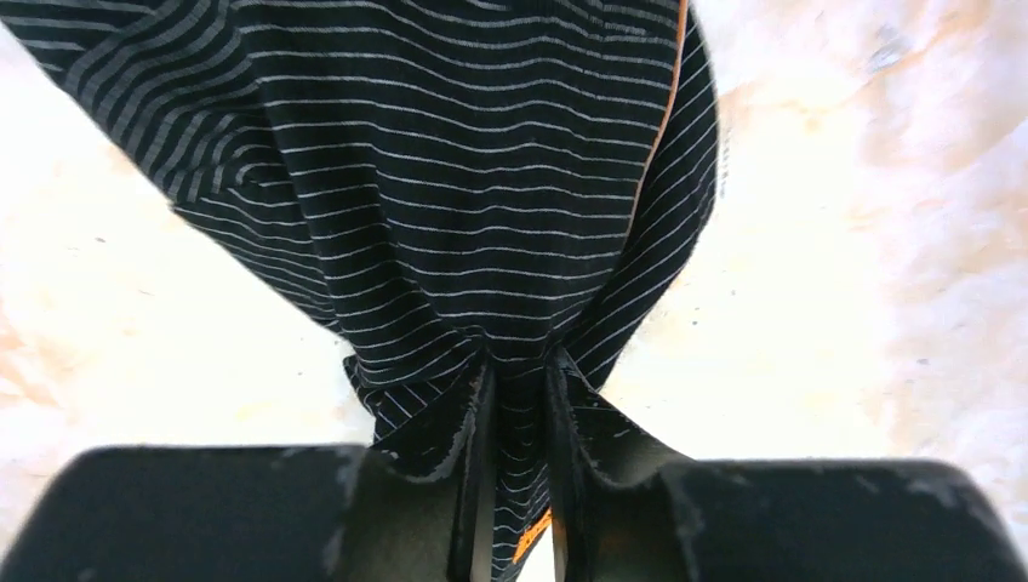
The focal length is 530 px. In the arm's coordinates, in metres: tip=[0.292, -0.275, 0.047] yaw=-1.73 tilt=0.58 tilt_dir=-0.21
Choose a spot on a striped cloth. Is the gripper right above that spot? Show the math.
Striped cloth: at (440, 158)
Spot straight below the gripper: (522, 359)
Gap right in the image ~ -0.021 m
Gap up in the image ~ 0.055 m
Image right, in the arm's axes = (cos(yaw), sin(yaw)) = (cos(-1.73), sin(-1.73)) = (-0.159, -0.987)
Image up, in the arm's axes = (-sin(yaw), cos(yaw)) = (0.987, -0.159)
Move = gap right * image right + gap up * image up = -0.021 * (-0.159, -0.987) + 0.055 * (0.987, -0.159) = (0.058, 0.012) m
New position = tip + move = (0.292, -0.275) + (0.058, 0.012) = (0.350, -0.263) m
Distance to move = sqrt(0.058**2 + 0.012**2) = 0.059 m
Lined up (within 0.02 m)? 0.059 >= 0.02, so no
